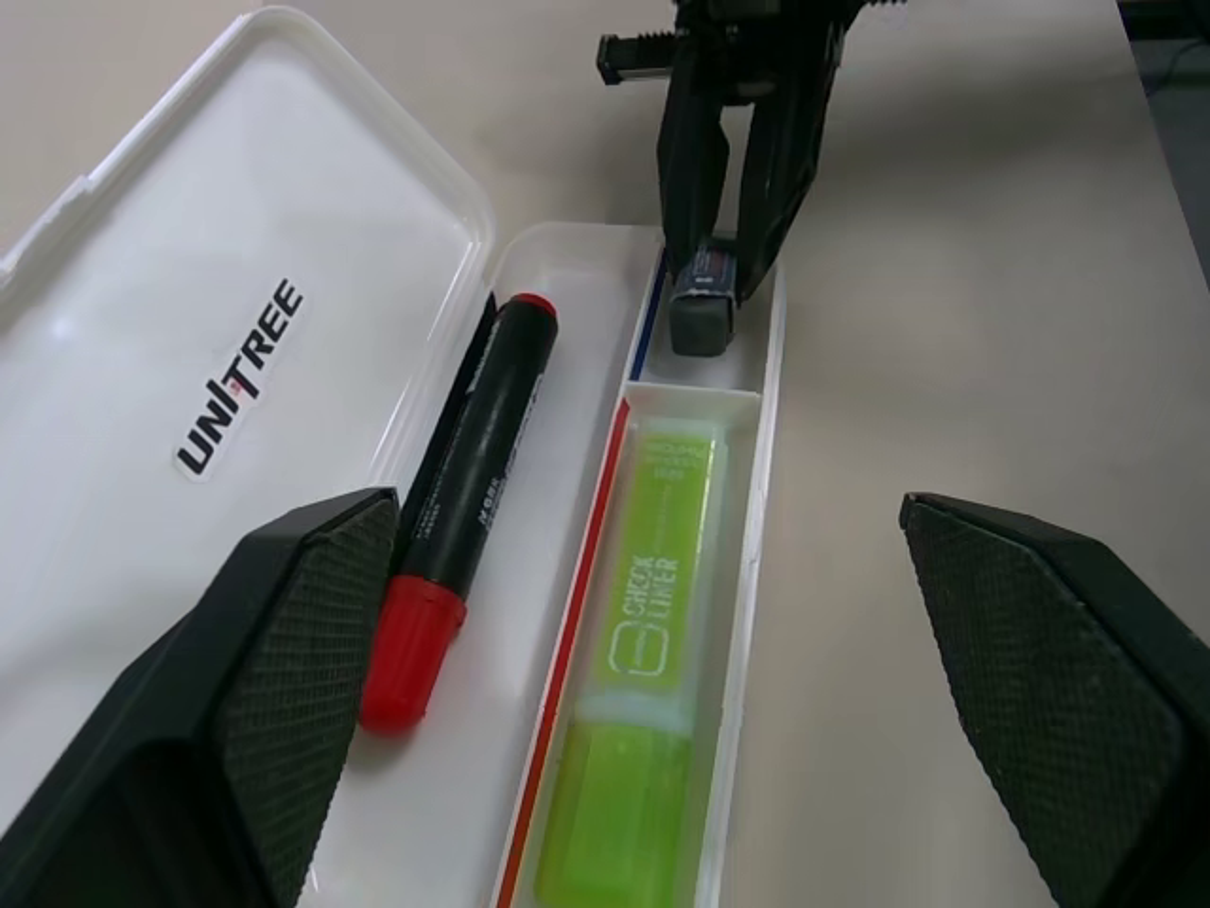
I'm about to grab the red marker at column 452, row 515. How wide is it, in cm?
1.5 centimetres wide.
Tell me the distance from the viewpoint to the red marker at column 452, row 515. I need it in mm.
That's 161 millimetres.
